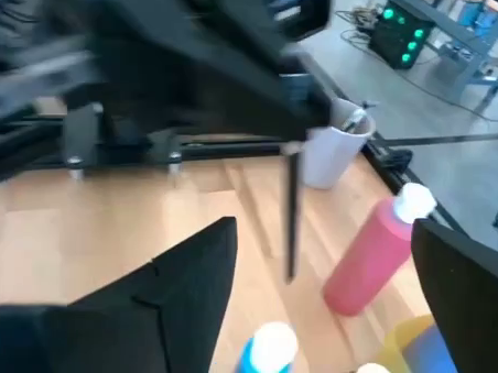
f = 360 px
> Side offset from my fingertips to the pink bottle (millimetres)?
Maybe 61 millimetres right.
> Along the approach direction, how far must the gripper still advance to reach the pink bottle (millimetres)?
168 millimetres in the pointing direction.
> How far is the pink bottle from the tool's pointing line, up or down, in the wrist camera image (millimetres)?
Just 116 millimetres down.
